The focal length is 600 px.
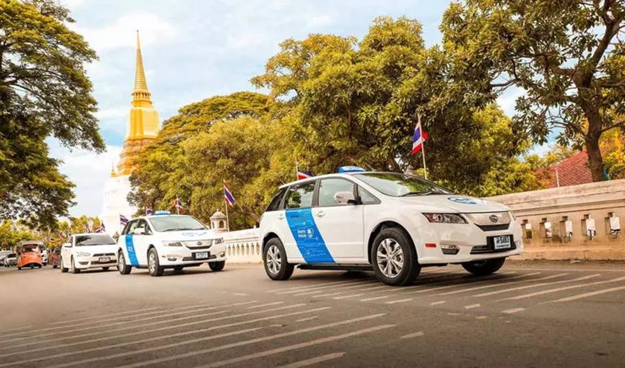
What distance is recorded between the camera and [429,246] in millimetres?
7523

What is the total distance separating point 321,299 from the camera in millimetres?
7445

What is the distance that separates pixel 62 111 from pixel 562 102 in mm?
26224

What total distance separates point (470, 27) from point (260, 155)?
21.8 m

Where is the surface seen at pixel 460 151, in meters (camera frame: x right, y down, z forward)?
(4.82, -1.06, 19.38)

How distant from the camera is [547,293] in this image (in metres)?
6.54

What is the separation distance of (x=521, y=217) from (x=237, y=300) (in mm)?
6243

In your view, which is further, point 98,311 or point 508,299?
point 98,311

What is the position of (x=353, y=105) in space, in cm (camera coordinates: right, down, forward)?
(133, -258, 1944)

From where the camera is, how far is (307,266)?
33.5ft

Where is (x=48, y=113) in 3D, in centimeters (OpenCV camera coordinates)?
(-1372, -366, 3094)

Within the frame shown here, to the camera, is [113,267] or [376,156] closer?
[376,156]

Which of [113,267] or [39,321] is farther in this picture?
[113,267]

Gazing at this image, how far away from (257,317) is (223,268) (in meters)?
11.0

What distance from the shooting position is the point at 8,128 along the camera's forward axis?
29.9 meters

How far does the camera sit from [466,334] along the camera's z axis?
4.65m

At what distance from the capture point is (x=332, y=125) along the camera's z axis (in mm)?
19484

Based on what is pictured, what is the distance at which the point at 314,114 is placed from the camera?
777 inches

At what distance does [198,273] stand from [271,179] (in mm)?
14181

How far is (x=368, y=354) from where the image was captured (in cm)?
413

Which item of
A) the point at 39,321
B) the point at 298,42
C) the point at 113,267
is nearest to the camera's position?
the point at 39,321

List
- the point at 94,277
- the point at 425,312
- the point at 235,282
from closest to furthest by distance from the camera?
the point at 425,312 → the point at 235,282 → the point at 94,277

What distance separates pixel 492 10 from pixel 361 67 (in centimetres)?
624
